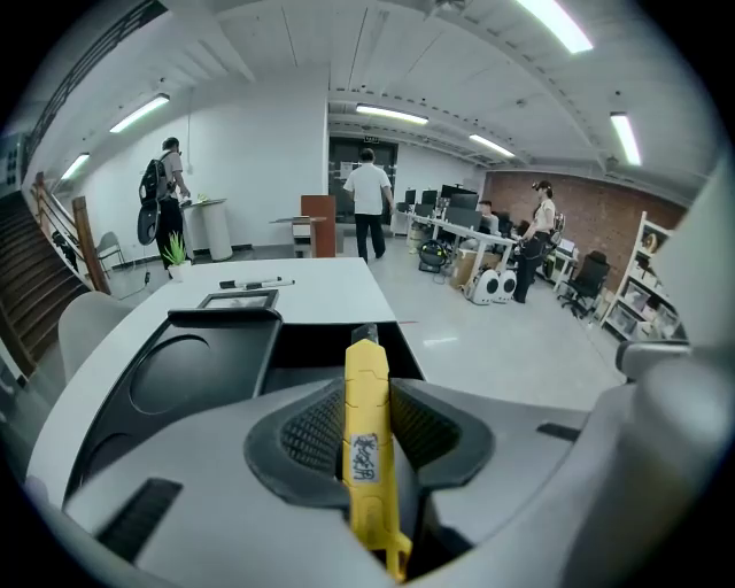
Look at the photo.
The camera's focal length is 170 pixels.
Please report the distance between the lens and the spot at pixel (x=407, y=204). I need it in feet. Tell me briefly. Roughly 13.9 feet.
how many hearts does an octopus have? An octopus has three hearts.
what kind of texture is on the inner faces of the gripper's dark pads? a fine grid of small bumps
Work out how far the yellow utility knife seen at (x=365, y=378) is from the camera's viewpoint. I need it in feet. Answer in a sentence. It's about 0.3 feet away.
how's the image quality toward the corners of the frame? The corners go black and the view is strongly curved, like a fisheye lens.
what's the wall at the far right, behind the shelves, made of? reddish-brown brick
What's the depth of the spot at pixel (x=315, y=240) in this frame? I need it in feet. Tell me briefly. 7.5 feet or so.
